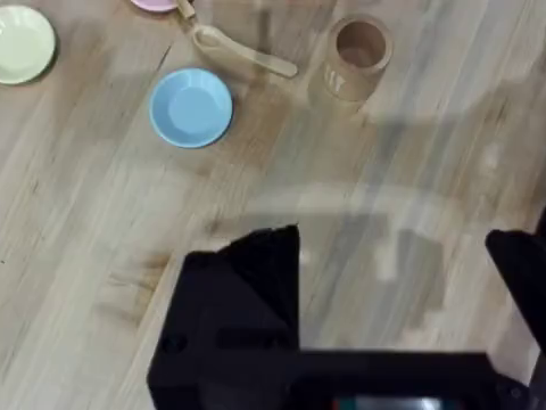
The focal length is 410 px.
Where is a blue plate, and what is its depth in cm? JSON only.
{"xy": [191, 103], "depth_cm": 40.6}
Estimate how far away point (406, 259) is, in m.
0.401
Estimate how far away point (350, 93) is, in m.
0.401
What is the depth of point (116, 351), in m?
0.381
